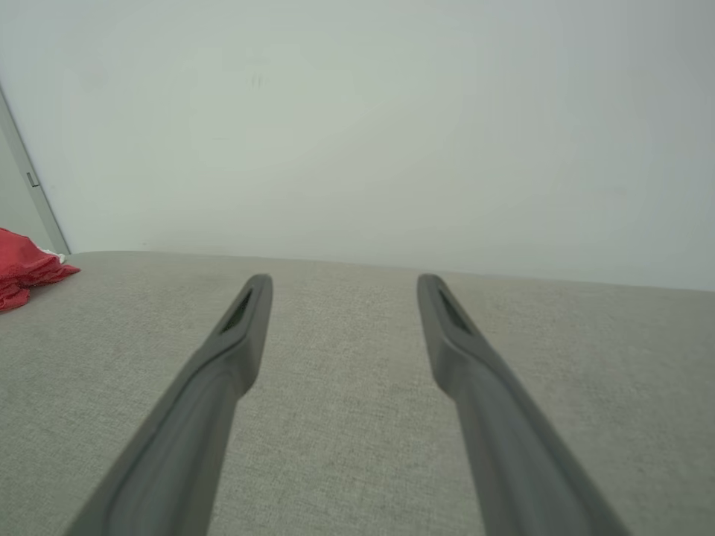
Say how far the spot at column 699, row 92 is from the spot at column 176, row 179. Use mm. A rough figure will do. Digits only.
864

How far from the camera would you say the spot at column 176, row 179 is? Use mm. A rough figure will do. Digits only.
733

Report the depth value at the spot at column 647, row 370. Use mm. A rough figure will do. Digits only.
290

